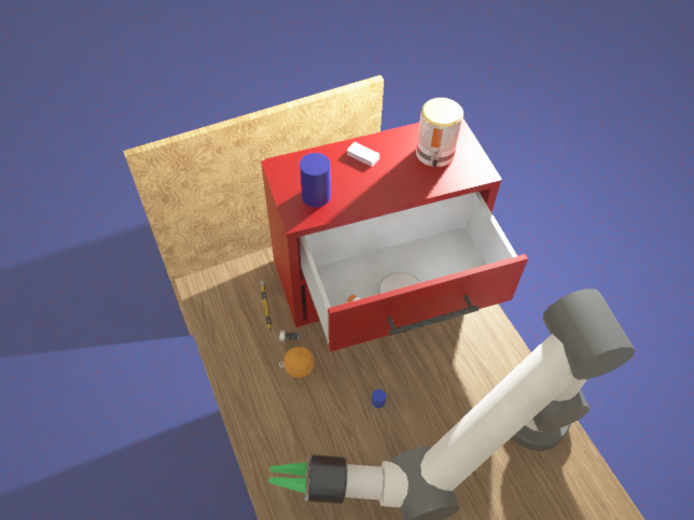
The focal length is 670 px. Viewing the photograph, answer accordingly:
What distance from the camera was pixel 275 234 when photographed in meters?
1.356

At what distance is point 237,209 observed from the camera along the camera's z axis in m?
1.826

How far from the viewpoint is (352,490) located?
1.133 m

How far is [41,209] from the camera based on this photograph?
2517 mm

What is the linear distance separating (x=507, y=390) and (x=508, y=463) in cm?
27.3

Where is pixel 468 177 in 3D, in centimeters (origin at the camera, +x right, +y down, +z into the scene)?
(22.6, -15.5, 125.5)

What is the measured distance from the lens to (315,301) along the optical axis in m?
1.252

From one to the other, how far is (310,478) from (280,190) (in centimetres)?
51.1

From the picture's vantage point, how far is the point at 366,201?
1.217 meters

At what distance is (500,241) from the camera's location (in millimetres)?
1238

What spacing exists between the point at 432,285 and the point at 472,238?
264mm

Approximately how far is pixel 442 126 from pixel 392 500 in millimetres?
647

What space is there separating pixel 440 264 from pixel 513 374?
31.2cm

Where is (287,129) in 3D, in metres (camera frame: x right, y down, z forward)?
(-0.150, -0.328, 1.676)

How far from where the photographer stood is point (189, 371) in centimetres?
213.1

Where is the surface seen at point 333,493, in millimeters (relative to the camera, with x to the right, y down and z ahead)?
(-23, 391, 1120)

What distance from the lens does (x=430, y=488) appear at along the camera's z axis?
44.03 inches

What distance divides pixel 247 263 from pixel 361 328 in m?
0.454
